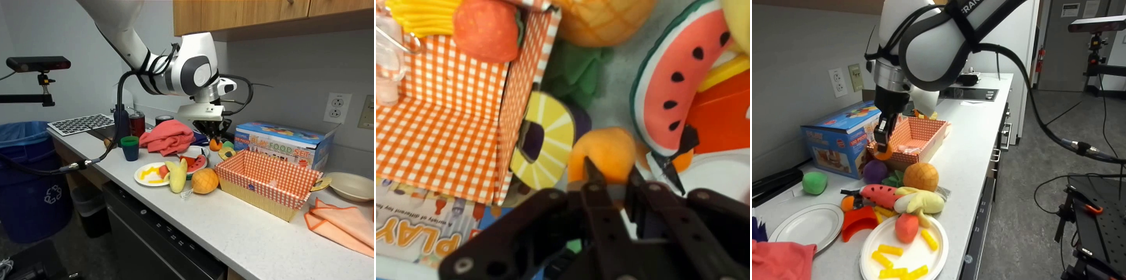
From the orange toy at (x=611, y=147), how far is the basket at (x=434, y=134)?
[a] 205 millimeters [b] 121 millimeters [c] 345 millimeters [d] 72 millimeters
a
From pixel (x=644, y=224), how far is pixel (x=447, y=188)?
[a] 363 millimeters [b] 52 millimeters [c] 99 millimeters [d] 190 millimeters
d
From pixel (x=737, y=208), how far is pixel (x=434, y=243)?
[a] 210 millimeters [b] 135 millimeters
a
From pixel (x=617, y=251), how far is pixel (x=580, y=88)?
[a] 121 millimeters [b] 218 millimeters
b
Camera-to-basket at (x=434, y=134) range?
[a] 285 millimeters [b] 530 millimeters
a
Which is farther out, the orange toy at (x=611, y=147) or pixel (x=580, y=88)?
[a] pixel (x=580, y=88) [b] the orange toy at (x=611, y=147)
a
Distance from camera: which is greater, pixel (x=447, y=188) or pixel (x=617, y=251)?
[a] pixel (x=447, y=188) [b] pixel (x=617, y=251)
a
